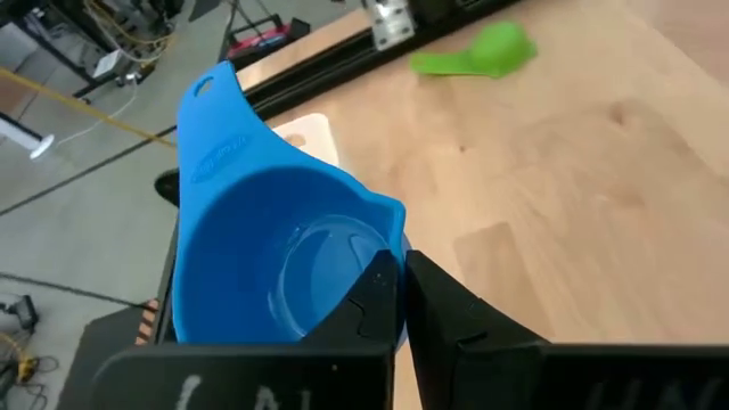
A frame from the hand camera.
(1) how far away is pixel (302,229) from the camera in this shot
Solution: about 0.14 meters
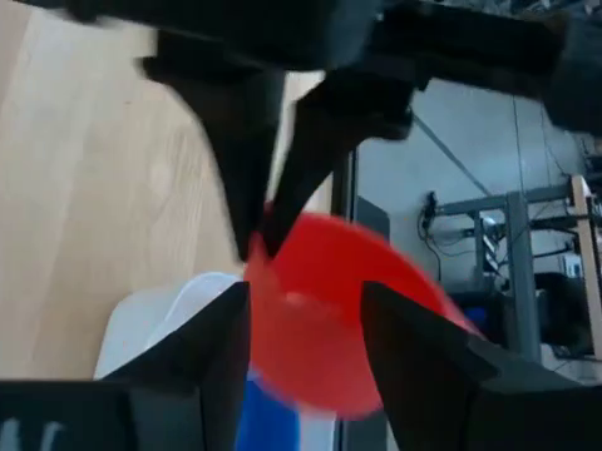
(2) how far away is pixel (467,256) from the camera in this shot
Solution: about 2.83 meters
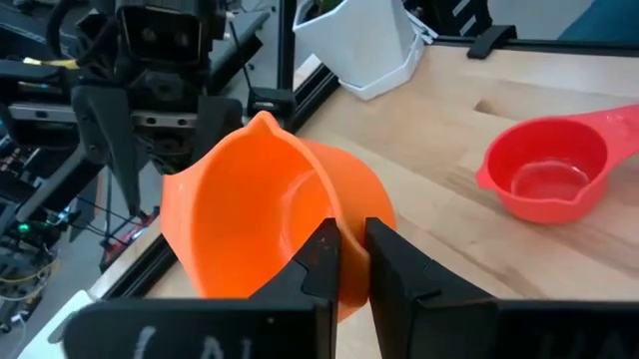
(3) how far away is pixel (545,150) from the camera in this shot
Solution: about 0.25 meters
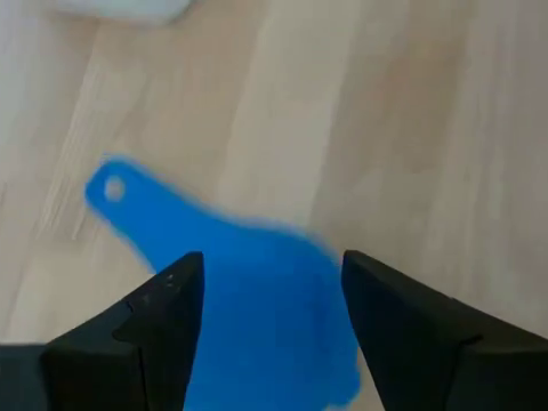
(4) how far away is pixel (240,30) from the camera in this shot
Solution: about 0.18 meters
